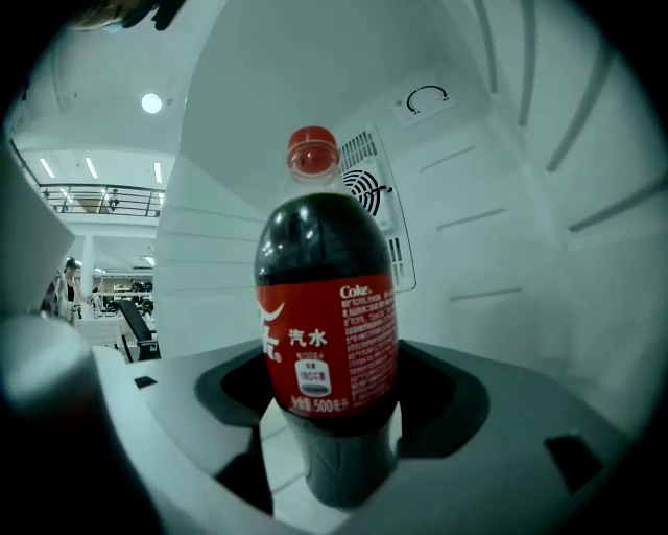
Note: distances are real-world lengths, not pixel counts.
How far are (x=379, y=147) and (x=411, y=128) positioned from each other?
1.64 inches

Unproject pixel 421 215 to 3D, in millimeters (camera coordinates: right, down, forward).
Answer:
(78, -43, 129)

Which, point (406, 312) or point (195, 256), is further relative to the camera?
point (195, 256)

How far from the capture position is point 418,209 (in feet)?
0.429

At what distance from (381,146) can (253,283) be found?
27.1cm

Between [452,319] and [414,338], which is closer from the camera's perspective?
[452,319]

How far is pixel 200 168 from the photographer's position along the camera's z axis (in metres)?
0.196

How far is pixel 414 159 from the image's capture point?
0.420 feet

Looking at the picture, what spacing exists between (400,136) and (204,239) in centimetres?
29.5

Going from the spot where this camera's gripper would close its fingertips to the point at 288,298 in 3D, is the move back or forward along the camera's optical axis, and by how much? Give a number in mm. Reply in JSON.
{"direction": "back", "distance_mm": 56}

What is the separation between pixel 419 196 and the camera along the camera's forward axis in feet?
0.424

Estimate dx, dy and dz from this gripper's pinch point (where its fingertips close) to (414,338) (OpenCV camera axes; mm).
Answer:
(85, 20, 29)

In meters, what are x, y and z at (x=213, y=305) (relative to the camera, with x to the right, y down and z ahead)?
(-0.182, 0.064, 0.199)

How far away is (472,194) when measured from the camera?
9.8 cm

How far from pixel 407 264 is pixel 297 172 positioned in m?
0.120

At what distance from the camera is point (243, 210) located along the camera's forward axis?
0.823ft

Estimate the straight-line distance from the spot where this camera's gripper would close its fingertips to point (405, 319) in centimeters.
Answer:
8.4

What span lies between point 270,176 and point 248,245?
0.150 metres

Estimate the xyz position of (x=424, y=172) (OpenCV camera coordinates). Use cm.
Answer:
(8.3, -8.4, 12.4)

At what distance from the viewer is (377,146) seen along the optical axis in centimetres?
15.3

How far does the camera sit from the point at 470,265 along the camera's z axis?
4.09 inches

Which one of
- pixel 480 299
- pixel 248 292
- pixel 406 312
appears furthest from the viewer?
pixel 248 292

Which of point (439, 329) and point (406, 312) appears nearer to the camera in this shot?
point (439, 329)

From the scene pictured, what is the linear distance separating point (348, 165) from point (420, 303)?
180 mm

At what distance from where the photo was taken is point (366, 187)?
6.19 inches

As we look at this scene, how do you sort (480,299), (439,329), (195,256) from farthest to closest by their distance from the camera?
(195,256), (439,329), (480,299)

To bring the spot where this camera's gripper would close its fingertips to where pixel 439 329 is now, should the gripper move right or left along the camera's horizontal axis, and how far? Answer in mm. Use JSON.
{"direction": "right", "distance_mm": 101}
